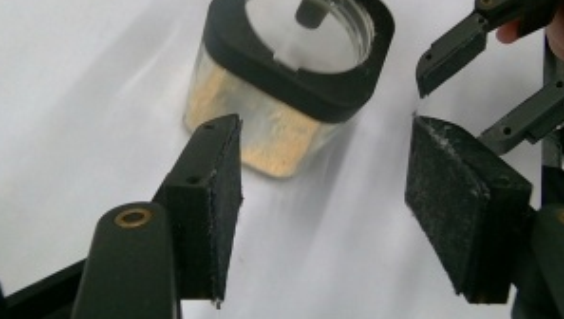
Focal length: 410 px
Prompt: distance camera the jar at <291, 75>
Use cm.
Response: Somewhere near 15.5 cm.

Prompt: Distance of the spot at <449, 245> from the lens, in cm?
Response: 8.4 cm from the camera.

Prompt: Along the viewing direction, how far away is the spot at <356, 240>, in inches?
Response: The camera is 9.1 in from the spot at <356, 240>.

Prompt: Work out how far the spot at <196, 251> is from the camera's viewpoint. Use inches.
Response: It's 3.0 in away.

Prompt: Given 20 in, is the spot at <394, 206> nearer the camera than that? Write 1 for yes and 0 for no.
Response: 1

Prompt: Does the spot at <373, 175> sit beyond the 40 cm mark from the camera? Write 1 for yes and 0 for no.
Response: 0

